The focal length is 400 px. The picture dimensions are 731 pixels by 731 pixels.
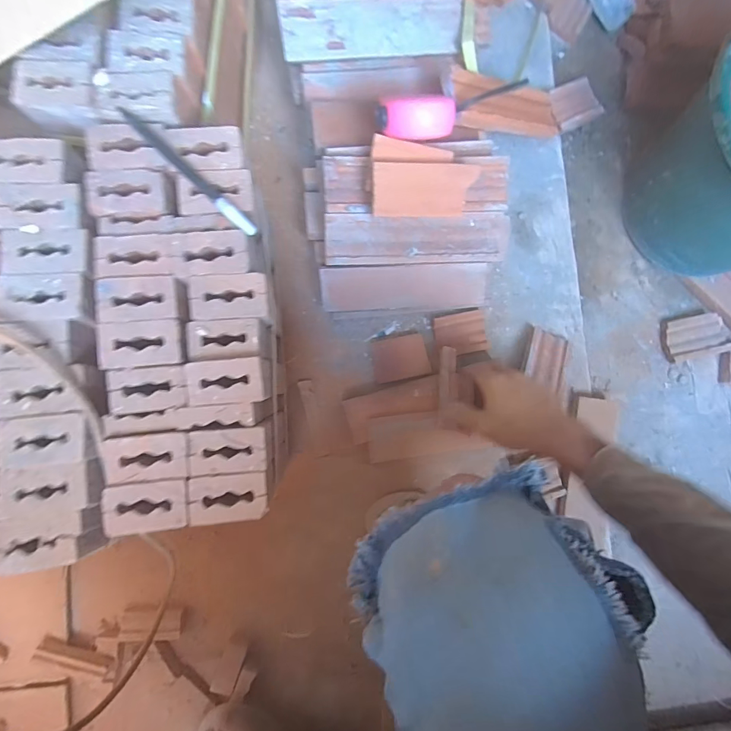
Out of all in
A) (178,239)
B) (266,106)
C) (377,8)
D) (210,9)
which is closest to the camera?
(178,239)

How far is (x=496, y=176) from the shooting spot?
0.501 meters

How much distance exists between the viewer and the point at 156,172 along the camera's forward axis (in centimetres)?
35.0

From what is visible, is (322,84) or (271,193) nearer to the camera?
(322,84)

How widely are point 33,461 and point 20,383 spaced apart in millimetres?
62

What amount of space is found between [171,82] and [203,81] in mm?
58

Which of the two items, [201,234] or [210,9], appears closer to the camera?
[201,234]

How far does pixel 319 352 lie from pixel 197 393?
0.250 m

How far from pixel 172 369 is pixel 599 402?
0.556 m

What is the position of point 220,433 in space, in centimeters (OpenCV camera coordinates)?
(-12.2, 5.7, 34.0)

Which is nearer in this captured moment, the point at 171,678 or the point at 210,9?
the point at 210,9

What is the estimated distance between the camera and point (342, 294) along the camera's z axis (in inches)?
21.59

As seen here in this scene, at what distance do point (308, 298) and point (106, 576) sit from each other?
1.493 feet

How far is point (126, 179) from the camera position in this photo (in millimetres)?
346

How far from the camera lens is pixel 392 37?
1.663 feet

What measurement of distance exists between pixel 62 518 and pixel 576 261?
695 mm

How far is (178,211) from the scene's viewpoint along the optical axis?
1.158ft

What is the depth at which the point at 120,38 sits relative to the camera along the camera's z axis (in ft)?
1.153

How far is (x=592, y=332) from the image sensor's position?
60.6 cm

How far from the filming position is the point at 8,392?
1.046 ft

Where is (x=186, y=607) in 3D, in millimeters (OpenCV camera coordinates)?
(-231, 314, 525)

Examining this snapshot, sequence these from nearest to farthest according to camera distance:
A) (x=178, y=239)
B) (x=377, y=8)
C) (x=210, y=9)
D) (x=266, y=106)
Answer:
(x=178, y=239) → (x=210, y=9) → (x=377, y=8) → (x=266, y=106)

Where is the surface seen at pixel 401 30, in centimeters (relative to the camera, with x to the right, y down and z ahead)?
(4.6, -42.5, 50.5)
